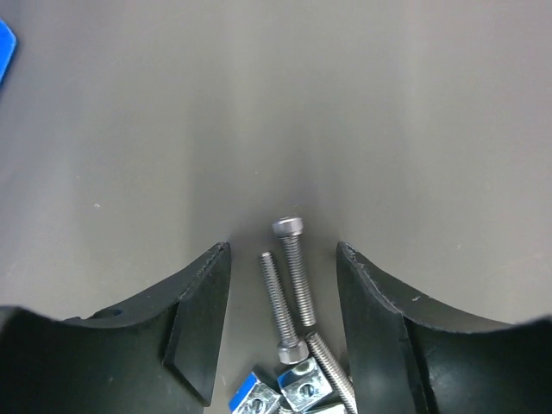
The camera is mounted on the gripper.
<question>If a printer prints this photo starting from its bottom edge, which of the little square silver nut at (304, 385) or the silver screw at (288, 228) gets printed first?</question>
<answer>the little square silver nut</answer>
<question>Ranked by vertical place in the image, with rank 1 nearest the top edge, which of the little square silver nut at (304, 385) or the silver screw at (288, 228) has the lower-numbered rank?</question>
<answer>the silver screw</answer>
